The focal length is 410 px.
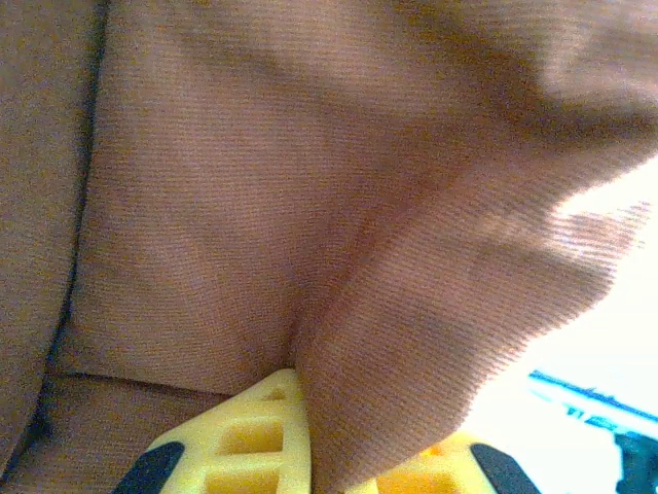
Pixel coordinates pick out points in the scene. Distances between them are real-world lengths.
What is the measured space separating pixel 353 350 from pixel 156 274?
0.047 meters

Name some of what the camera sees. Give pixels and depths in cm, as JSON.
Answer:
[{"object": "long pants", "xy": [257, 206], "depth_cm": 8.8}]

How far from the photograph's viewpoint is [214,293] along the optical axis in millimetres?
94

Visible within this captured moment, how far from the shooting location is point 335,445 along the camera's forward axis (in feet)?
0.224

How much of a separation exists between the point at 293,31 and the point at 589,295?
6.7cm

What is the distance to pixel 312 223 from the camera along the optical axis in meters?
0.091

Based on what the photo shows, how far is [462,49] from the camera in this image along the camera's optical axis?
6.9cm

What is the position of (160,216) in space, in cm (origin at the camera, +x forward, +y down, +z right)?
(8.5, -0.7, -3.4)

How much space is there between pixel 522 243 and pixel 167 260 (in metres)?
0.070

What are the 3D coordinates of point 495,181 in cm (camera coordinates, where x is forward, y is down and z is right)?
(6.8, -1.2, 2.9)

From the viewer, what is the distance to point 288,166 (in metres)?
0.086

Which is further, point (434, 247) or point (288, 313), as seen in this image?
point (288, 313)

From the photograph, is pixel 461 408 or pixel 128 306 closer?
pixel 461 408

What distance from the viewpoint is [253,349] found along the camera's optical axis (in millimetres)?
100

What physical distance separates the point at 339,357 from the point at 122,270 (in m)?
0.051

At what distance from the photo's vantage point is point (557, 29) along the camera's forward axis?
0.202 feet

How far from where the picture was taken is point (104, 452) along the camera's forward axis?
0.258 ft
